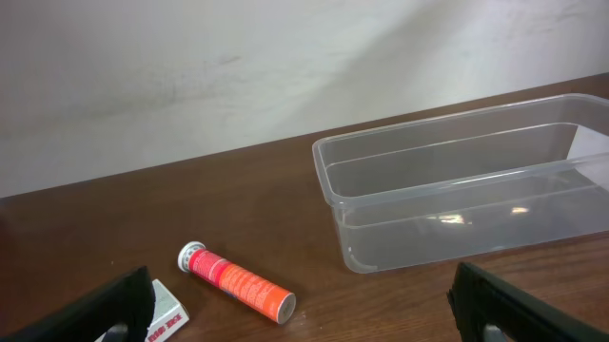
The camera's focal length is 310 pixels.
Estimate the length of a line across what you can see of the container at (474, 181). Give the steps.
Physical size ≈ 14.9 cm
Edge pixels: (458, 114), (483, 252)
Size in the image = √((483 − 458)² + (252 − 114)²) = 140 px
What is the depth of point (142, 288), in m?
0.089
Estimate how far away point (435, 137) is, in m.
0.342
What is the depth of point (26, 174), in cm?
59.2
